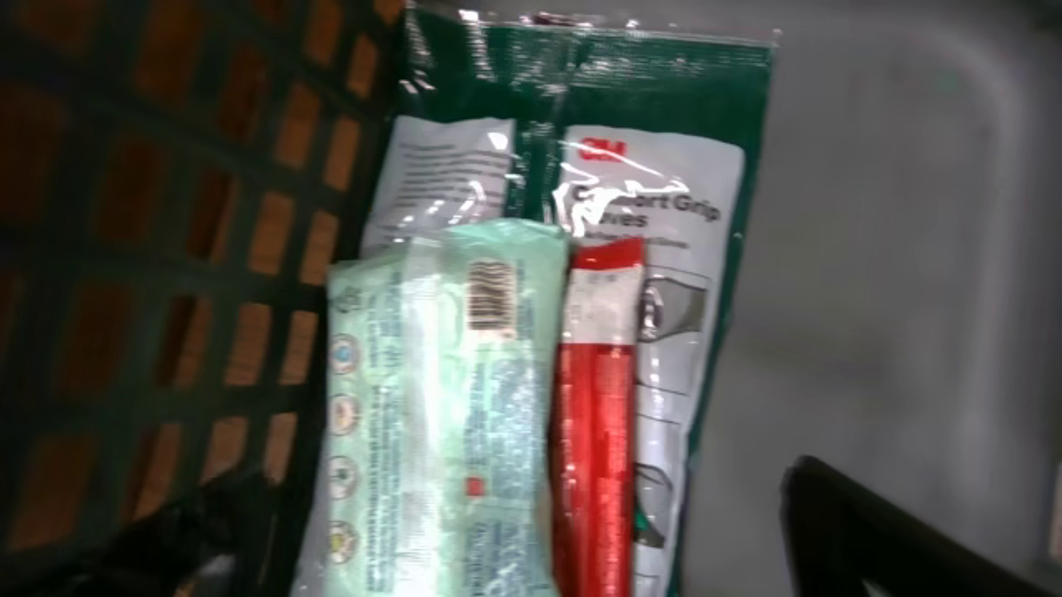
Question: For the green packet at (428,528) to end up at the package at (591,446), does it shift right or left?
Answer: right

Question: Does the barcode span less than 0.025 metres in width?
Answer: yep

Question: Toward the barcode in the image: is the green packet moved up or down?
Answer: up

Question: To get to the package, what vertical direction in the photo does the barcode need to move in?
Answer: down

